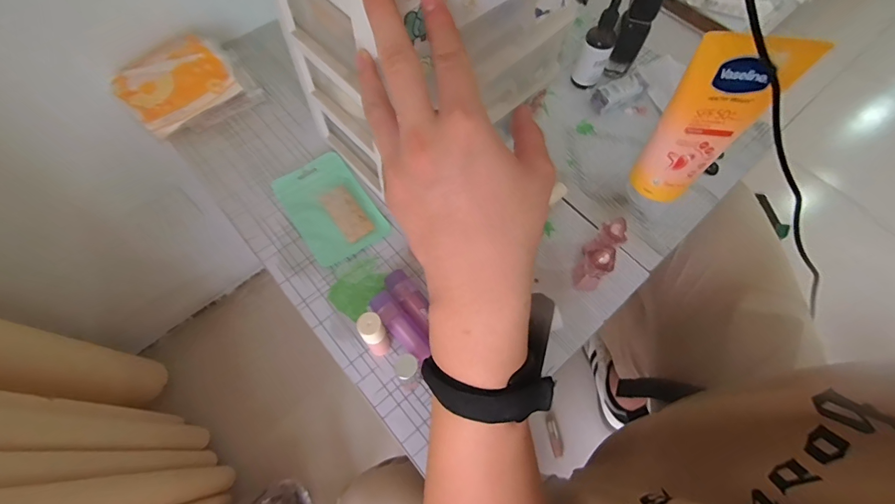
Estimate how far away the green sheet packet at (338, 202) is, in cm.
44.4
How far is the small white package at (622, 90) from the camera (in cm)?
52.3
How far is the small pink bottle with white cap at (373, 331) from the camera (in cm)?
34.8
